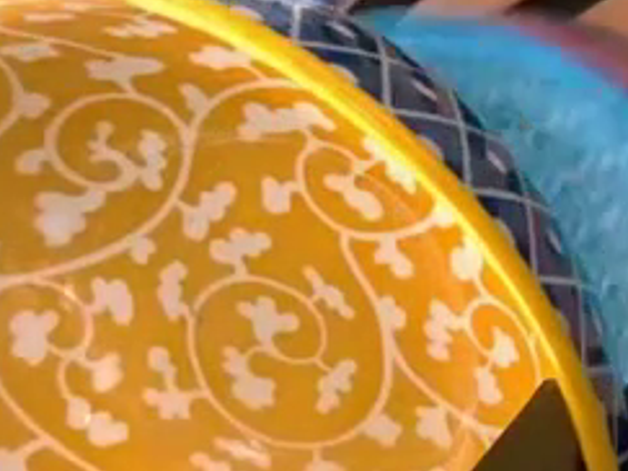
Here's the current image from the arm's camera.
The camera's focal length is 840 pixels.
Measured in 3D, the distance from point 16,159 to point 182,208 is 2.4 cm.
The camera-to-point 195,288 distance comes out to 15.0 cm.
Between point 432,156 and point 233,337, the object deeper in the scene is point 233,337.
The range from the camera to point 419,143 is 7.8 cm.
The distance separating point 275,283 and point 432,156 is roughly 7.0 cm.
